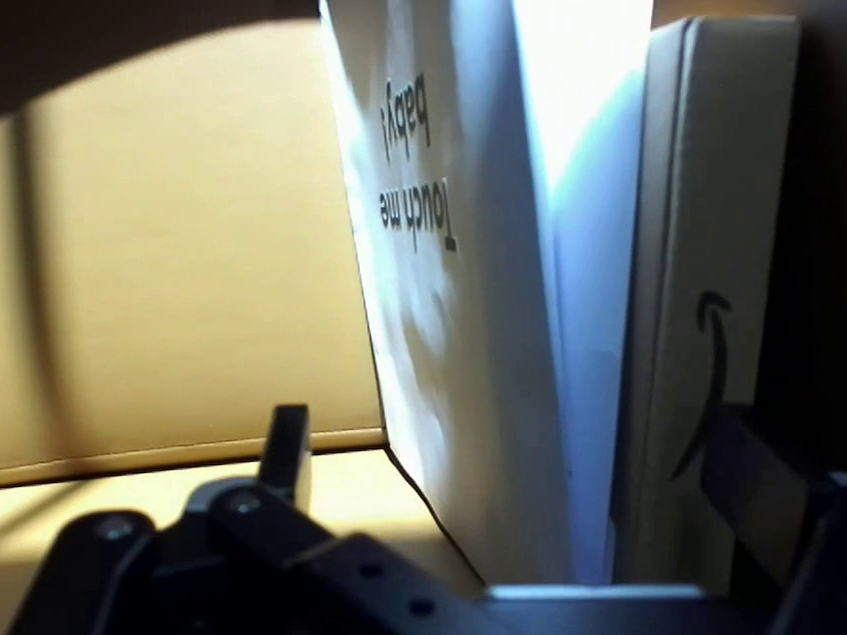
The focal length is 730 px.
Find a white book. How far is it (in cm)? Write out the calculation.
Pixel: (719, 58)
Endpoints: (634, 291), (764, 305)
Apparent size = sqrt((764 - 634)^2 + (305 - 291)^2) = 131 px
True size: about 2.9 cm
Depth = focal length * true size / apparent size = 730 * 2.9 / 131 = 16.2 cm
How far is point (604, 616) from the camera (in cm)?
9.3
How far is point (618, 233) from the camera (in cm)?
17.6
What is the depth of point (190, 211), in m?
0.388
